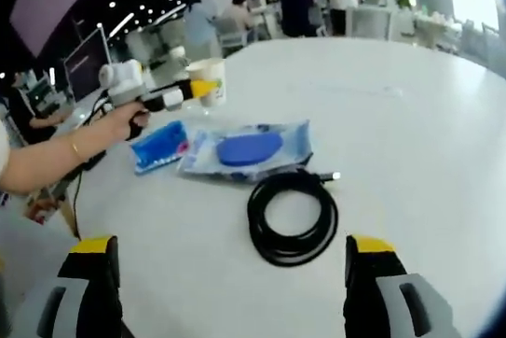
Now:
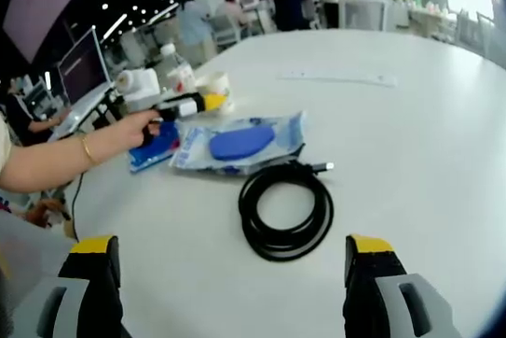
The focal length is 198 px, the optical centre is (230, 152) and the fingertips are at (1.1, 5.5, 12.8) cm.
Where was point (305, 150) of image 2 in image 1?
[312, 160]
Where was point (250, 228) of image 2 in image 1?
[257, 233]
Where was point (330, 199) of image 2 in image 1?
[335, 208]
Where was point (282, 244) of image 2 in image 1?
[289, 250]
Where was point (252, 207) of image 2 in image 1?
[259, 213]
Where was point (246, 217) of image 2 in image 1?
[254, 222]
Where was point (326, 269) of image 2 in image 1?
[330, 275]
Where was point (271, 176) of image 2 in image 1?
[279, 184]
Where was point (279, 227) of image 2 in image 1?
[285, 233]
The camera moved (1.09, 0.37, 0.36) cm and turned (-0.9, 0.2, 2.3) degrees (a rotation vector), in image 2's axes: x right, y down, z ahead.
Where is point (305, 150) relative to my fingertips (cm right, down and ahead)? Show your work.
In image 1: (312, 160)
Lens distortion: small
Corrected for the turn = (312, 160) rotated by (0.9, -0.2, -2.3) degrees = (311, 154)
Disparity in x = 311 − 305 = 6 px, too small to triangulate
Depth ≈ 26.3 cm
Right of the camera ≈ 10.4 cm
Down from the camera ≈ -0.2 cm
Offset = (right, down, depth) − fingertips = (10.4, -0.2, 26.3) − (1.1, 5.5, 12.8) = (9.3, -5.7, 13.5) cm
Between the fingers? no
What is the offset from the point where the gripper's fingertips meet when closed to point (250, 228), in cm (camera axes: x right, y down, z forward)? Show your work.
In image 1: (257, 233)
Lens distortion: small
Corrected for the turn = (257, 233) rotated by (0.9, -0.2, -2.3) degrees = (259, 228)
Disparity in x = 259 − 250 = 9 px, too small to triangulate
Depth ≈ 19.7 cm
Right of the camera ≈ 2.1 cm
Down from the camera ≈ 8.0 cm
Offset = (right, down, depth) − fingertips = (2.1, 8.0, 19.7) − (1.1, 5.5, 12.8) = (1.0, 2.5, 6.9) cm
Between the fingers? no
